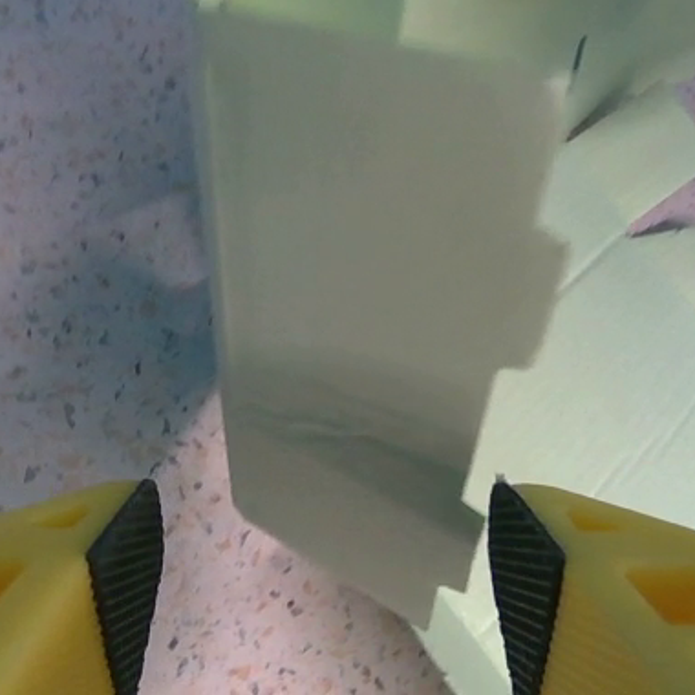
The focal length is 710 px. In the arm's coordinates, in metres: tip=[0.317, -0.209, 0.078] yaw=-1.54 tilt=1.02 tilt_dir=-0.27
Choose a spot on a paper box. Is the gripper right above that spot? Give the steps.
Paper box: at (372, 260)
Going straight down, the gripper lands at: (189, 557)
Gap right in the picture: about -0.006 m (as if seen from straight overhead; perspective puts the point's pixel right of the landing spot)
Gap up in the picture: about 0.024 m
Picture right, in the arm's axes = (cos(yaw), sin(yaw)) = (cos(-1.54), sin(-1.54)) = (0.031, -1.000)
Picture up, in the arm's axes = (-sin(yaw), cos(yaw)) = (1.000, 0.031)
Move = gap right * picture right + gap up * picture up = -0.006 * (0.031, -1.000) + 0.024 * (1.000, 0.031) = (0.024, 0.007) m
Target = tip + move = (0.317, -0.209) + (0.024, 0.007) = (0.341, -0.202) m
Distance to move = sqrt(0.024^2 + 0.007^2) = 0.025 m
Lined up (within 0.02 m)? 0.025 >= 0.02, so no
